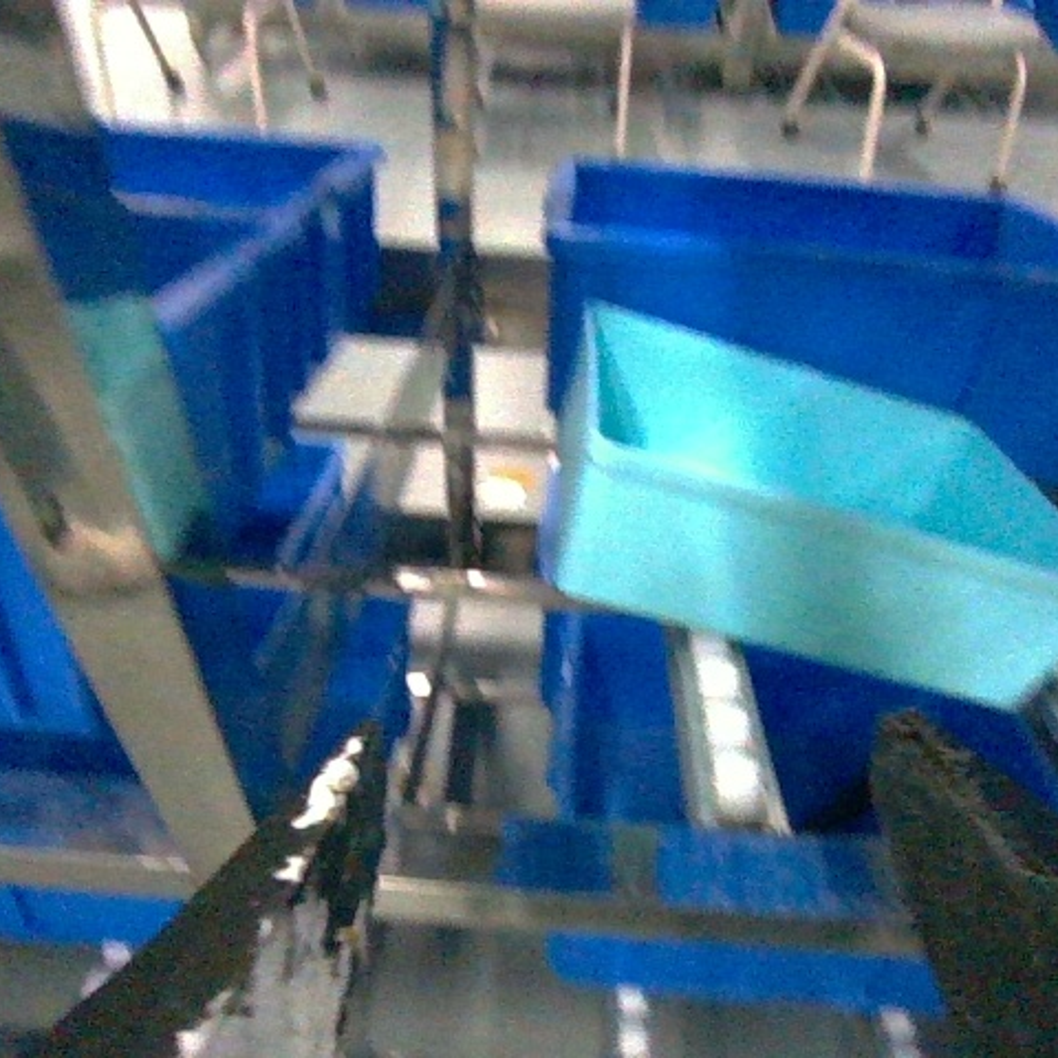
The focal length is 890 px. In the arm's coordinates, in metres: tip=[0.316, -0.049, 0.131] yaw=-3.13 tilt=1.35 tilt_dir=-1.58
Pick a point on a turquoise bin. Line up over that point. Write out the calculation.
Turquoise bin: at (959, 583)
Spot straight below the gripper: below the image
Gap right in the image ≈ 0.225 m
Gap up in the image ≈ 0.270 m
Image right, in the arm's axes = (cos(yaw), sin(yaw)) = (cos(-3.13), sin(-3.13)) = (-1.000, -0.012)
Image up, in the arm's axes = (-sin(yaw), cos(yaw)) = (0.012, -1.000)
Move = gap right × image right + gap up × image up = 0.225 × (-1.000, -0.012) + 0.270 × (0.012, -1.000) = (-0.222, -0.273) m
Goal = tip + move = (0.316, -0.049) + (-0.222, -0.273) = (0.094, -0.322) m
Length of the move = √((-0.222)² + (-0.273)²) = 0.352 m
Lined up to begin with (within 0.02 m)? 0.352 ≥ 0.02, so no
